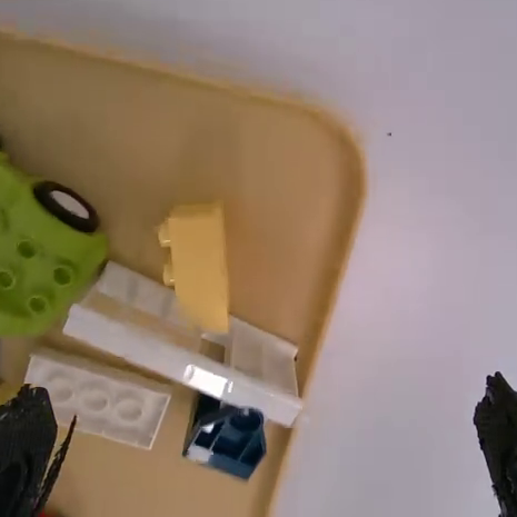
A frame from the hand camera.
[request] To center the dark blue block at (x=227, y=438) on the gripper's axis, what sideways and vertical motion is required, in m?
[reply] left: 0.014 and down: 0.082
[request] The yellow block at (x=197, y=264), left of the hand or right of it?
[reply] left
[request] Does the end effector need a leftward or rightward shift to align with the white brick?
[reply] left
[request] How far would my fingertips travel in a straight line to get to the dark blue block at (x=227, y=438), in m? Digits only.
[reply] 0.105
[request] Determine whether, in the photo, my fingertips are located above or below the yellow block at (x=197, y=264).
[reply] below
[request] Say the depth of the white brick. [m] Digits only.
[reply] 0.205
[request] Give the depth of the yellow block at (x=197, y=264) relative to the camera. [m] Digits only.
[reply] 0.172
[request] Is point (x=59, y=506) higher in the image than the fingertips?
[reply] no
